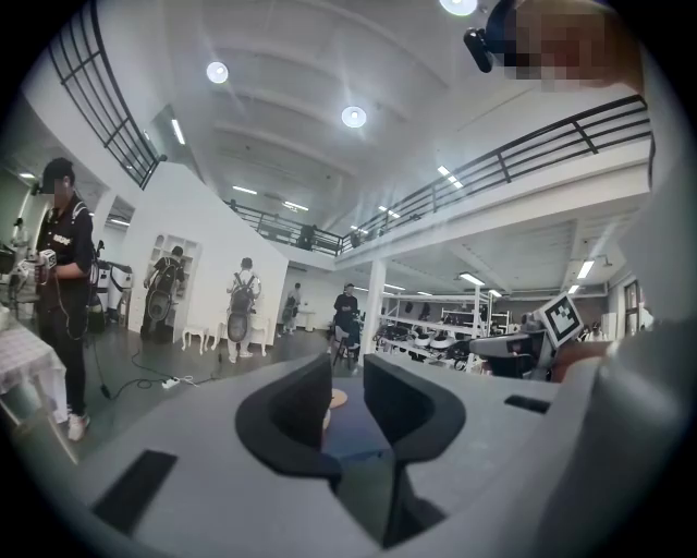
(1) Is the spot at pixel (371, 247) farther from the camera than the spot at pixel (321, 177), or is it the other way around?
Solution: spot at pixel (321, 177)
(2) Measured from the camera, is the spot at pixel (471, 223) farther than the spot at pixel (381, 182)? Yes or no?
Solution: no
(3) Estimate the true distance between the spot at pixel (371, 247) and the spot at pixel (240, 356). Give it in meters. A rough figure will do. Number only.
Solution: 3.6
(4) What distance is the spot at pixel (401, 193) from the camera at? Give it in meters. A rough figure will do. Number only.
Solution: 6.1
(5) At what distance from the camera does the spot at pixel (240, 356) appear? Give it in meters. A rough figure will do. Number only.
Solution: 2.5
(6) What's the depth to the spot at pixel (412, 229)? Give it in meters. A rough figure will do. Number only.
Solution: 2.8
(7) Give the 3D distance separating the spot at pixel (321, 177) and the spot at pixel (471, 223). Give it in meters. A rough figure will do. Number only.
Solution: 5.9
